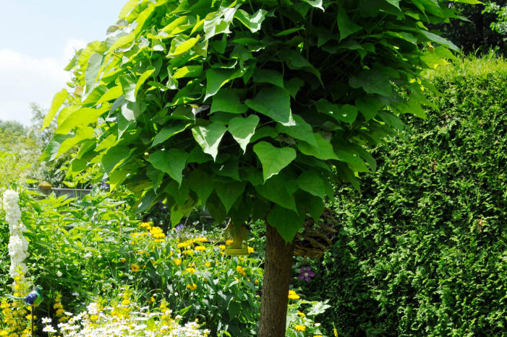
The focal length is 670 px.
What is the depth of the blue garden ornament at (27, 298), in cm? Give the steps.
Edge pixels: (11, 299), (41, 289)
Physical span ≈ 19.1 cm
Apparent span = √((41 - 11)² + (299 - 289)²) = 32 px
Depth = focal length × physical span / apparent span = 670 × 19.1 / 32 = 399.9 cm
